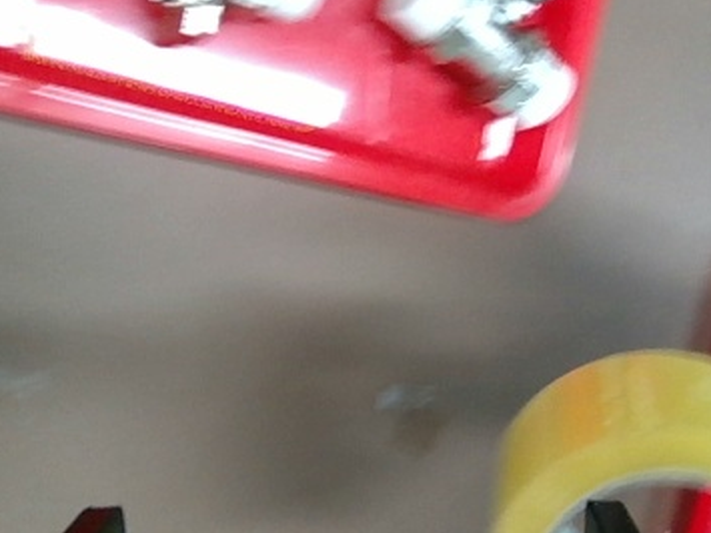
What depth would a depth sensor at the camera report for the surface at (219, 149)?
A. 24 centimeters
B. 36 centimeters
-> B.
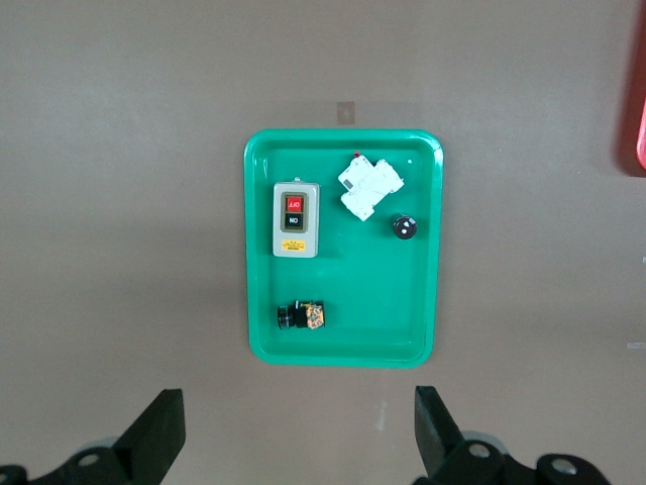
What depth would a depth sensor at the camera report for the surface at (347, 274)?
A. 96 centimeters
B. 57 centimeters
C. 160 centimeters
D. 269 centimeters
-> B.
